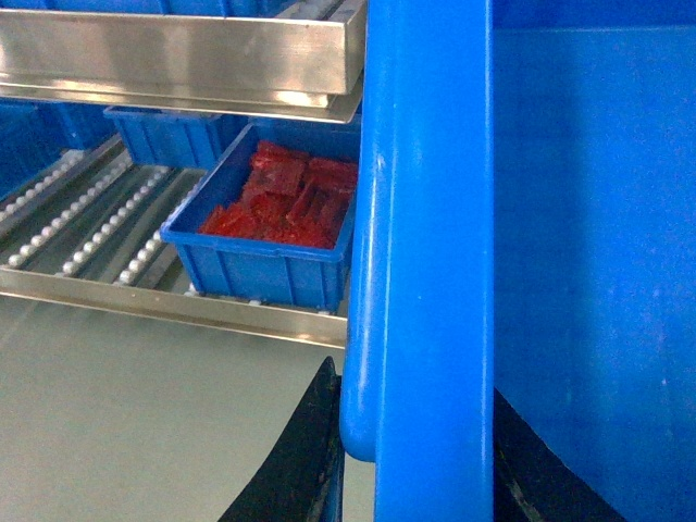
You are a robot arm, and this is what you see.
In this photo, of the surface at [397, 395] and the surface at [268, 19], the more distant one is the surface at [268, 19].
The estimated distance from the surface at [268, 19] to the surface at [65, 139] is 1.205 m.
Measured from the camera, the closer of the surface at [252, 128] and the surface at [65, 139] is the surface at [252, 128].
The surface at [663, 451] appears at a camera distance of 0.190 m.
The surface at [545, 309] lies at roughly 0.211 m from the camera.
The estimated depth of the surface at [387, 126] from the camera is 0.069 m.
